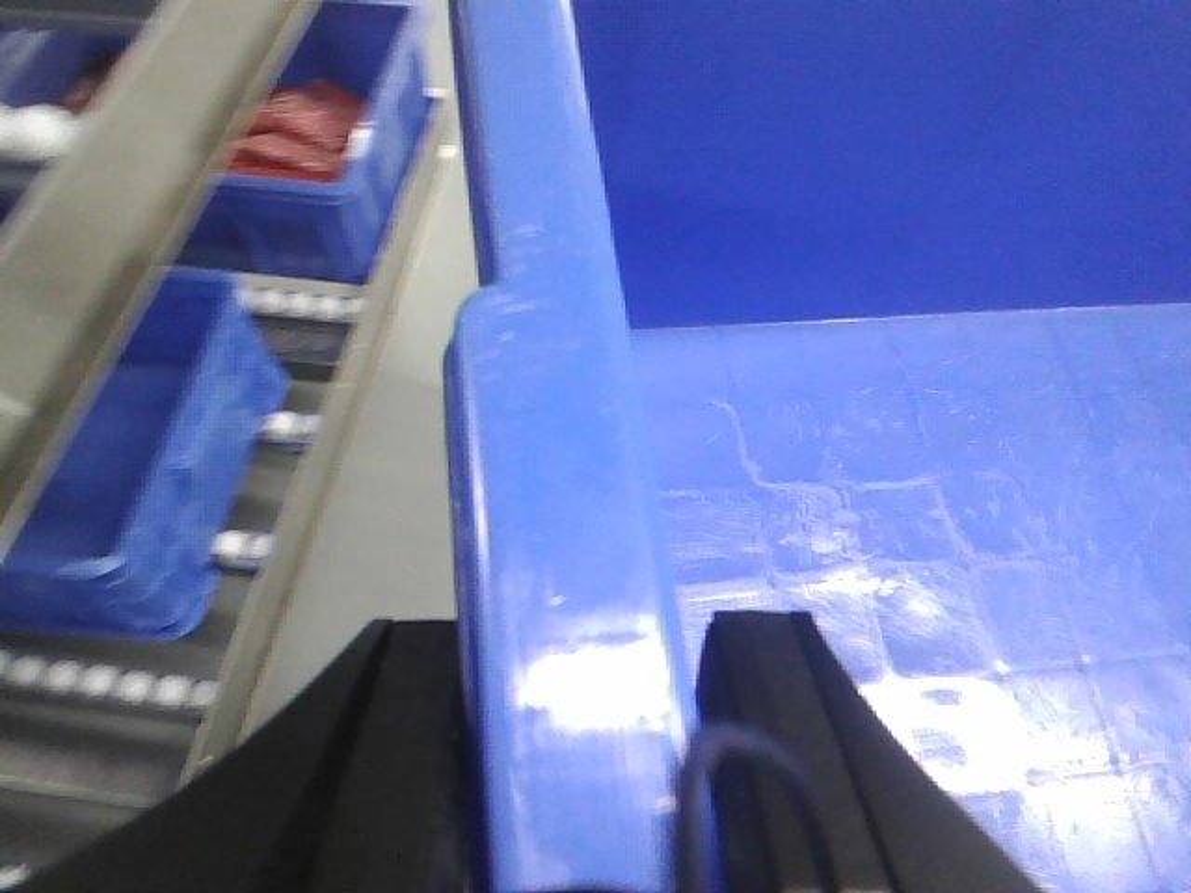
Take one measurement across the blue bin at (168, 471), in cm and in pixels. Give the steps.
Physical span ~ 32.8 cm
Edges: (78, 633), (252, 323)
Apparent span = sqrt((252 - 78)**2 + (633 - 323)**2) = 355 px
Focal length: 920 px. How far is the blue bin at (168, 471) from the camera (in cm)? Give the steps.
Distance from the camera = focal length * physical span / apparent span = 920 * 32.8 / 355 = 85.0 cm
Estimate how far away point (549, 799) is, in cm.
8.5
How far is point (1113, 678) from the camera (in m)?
0.281
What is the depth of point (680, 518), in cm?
30.7
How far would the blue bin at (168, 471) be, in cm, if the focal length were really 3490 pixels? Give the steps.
Distance from the camera = focal length * physical span / apparent span = 3490 * 32.8 / 355 = 322.5 cm
